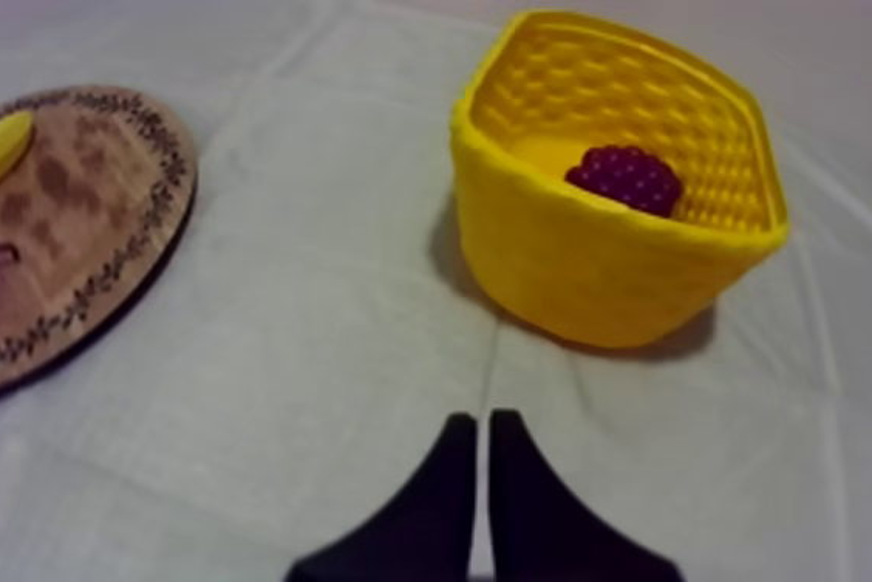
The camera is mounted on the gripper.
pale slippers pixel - not in frame
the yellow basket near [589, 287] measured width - 16.1cm
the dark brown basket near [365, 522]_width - not visible
